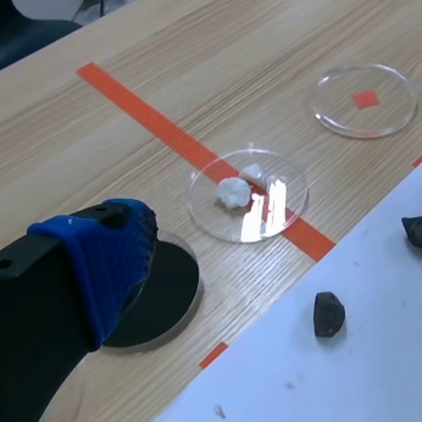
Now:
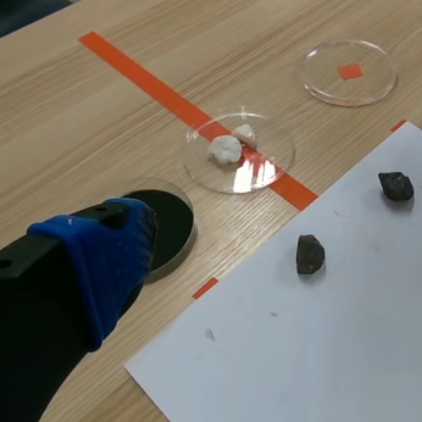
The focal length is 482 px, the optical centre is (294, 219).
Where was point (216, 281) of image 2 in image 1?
[225, 346]
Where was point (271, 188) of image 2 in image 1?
[283, 235]
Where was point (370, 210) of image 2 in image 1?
[393, 259]
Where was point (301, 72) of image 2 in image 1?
[313, 101]
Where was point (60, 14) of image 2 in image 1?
[59, 43]
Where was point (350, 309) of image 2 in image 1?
[375, 377]
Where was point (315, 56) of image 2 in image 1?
[327, 83]
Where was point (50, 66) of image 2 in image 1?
[47, 102]
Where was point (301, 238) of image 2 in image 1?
[319, 296]
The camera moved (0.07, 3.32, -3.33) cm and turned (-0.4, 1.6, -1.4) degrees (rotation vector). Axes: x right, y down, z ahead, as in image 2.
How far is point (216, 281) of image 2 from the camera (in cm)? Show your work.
Match in image 1: (225, 346)
Lens distortion: small
With the camera's turn undone = (225, 346) rotated by (0.4, -1.6, 1.4) degrees = (208, 341)
Parallax in y = 341 − 281 = 60 px
Pixels from centre = 341 − 219 = 122 px
Depth = (focal length × move down − pixels from centre × move ahead) ÷ parallax = (482 × 3.32 − 122 × (-3.33)) ÷ 60 = (1600.24 − (-406.26)) ÷ 60 = 2006.5 ÷ 60 = 33.4 cm
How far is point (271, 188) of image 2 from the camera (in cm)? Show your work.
Match in image 1: (283, 235)
Lens distortion: small
With the camera's turn undone = (283, 235) rotated by (0.4, -1.6, 1.4) degrees = (269, 231)
Parallax in y = 231 − 188 = 43 px
Pixels from centre = 231 − 219 = 12 px
Depth = (focal length × move down − pixels from centre × move ahead) ÷ parallax = (482 × 3.32 − 12 × (-3.33)) ÷ 43 = (1600.24 − (-39.96)) ÷ 43 = 1640.2 ÷ 43 = 38.1 cm
